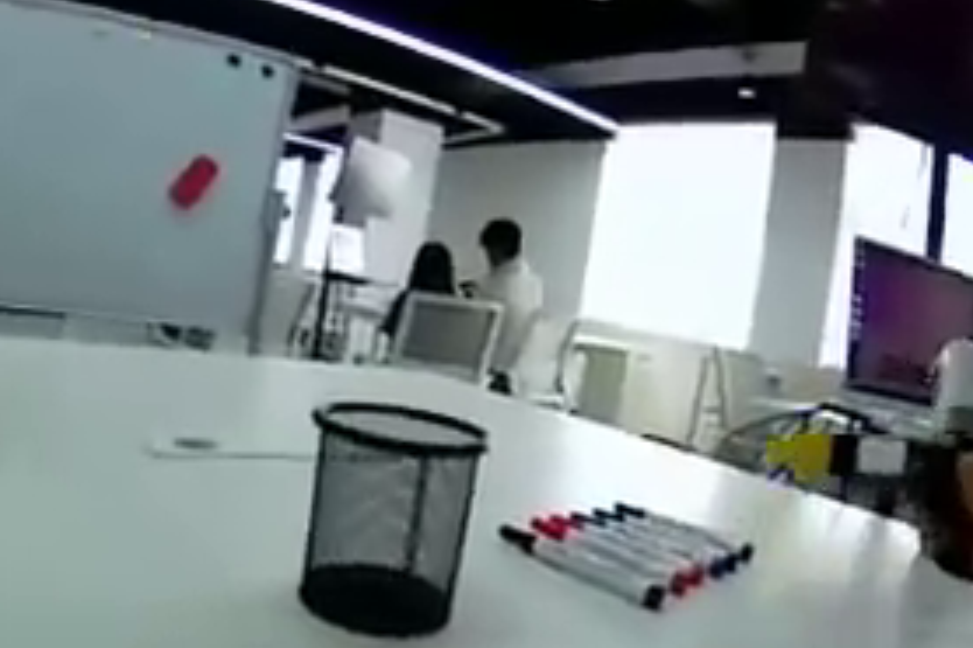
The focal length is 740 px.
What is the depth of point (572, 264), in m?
5.428
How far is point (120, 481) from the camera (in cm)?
50.1
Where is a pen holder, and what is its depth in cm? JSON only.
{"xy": [386, 520], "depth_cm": 33.8}
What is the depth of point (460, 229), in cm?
608.0
